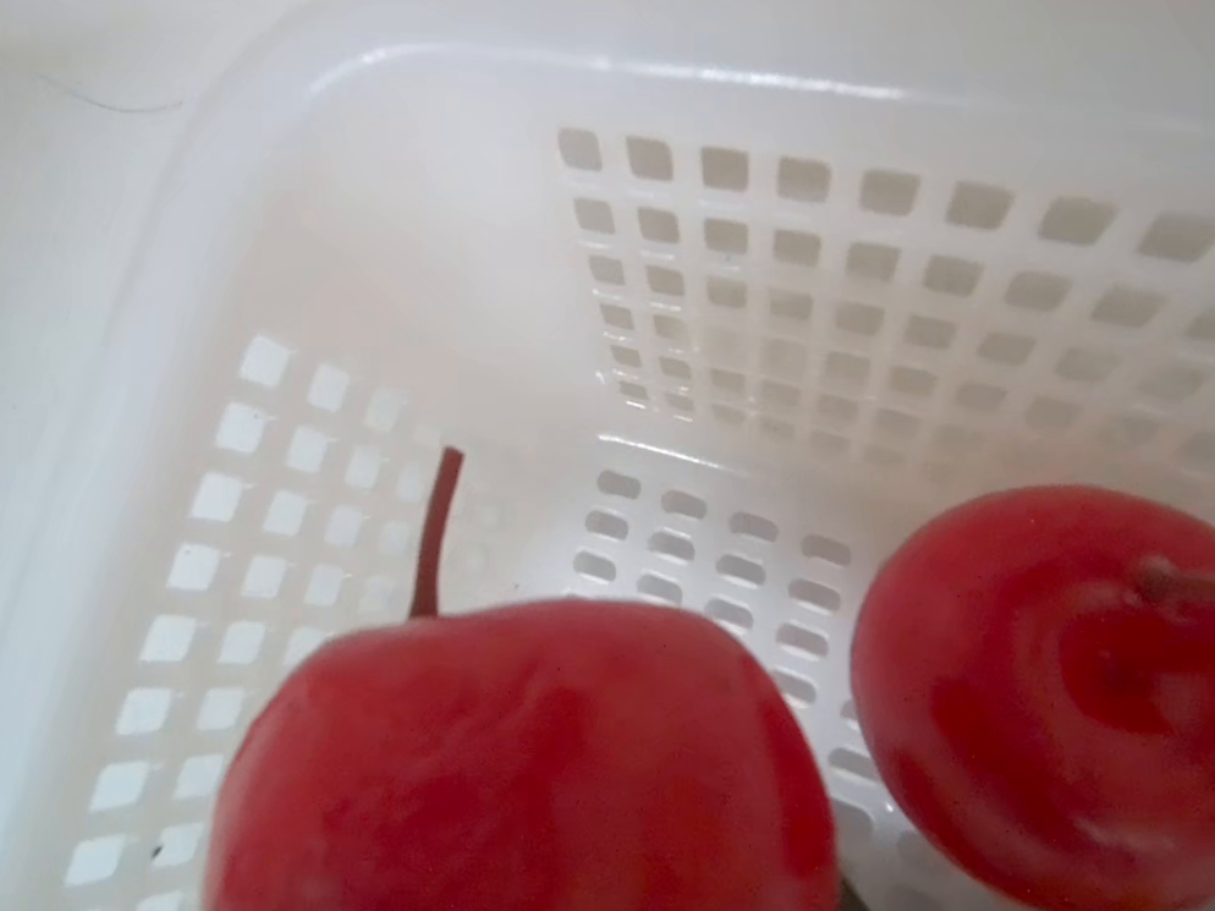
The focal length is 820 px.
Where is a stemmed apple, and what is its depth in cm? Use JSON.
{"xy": [518, 861], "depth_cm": 6.2}
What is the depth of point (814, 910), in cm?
6.8
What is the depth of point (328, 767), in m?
0.068
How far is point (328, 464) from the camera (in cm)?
14.1
